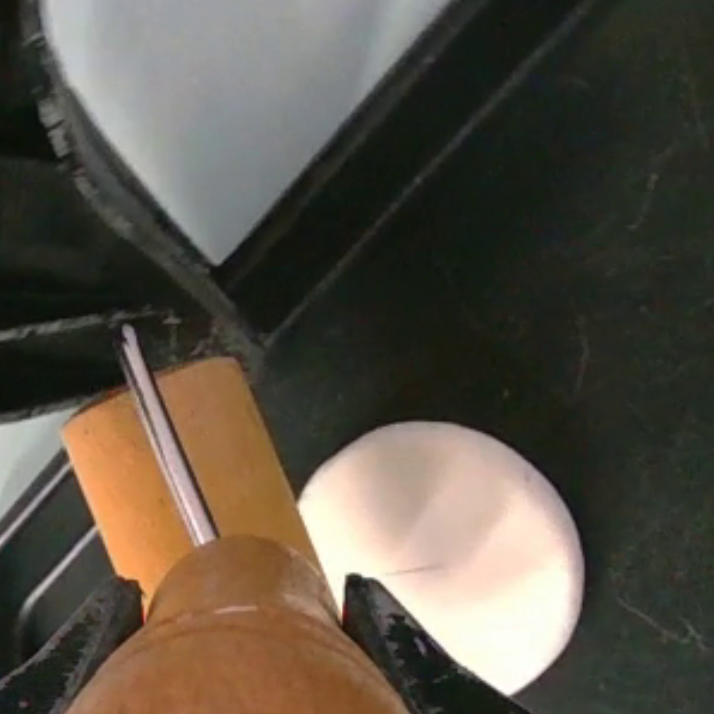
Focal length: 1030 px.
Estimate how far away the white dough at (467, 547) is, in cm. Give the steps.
Real size ≈ 6.9 cm
Edges: (321, 467), (577, 608)
Size in pixels = √((577 - 321)² + (608 - 467)²) = 292 px
Depth = focal length · real size / size in pixels = 1030 · 6.9 / 292 = 24.3 cm
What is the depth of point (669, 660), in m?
0.24
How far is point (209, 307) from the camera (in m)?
0.24
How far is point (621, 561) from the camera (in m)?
0.24
